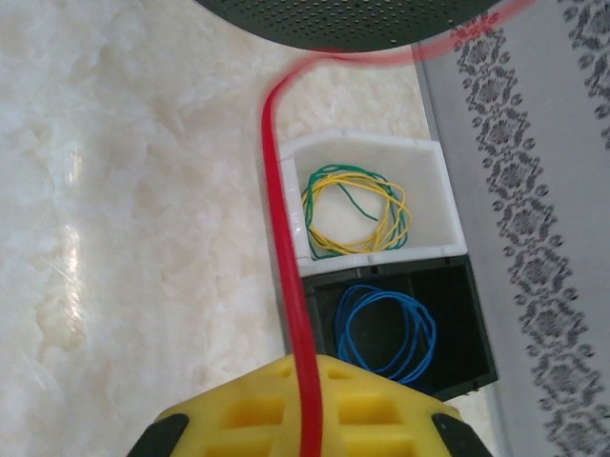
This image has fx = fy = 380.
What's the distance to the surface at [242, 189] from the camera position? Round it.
roughly 36 centimeters
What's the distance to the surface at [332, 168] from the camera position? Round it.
roughly 38 centimeters
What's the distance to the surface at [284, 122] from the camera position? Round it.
roughly 40 centimeters
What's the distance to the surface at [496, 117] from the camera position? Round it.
roughly 48 centimeters
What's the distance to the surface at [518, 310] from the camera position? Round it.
roughly 46 centimeters
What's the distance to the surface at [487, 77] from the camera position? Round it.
roughly 49 centimeters
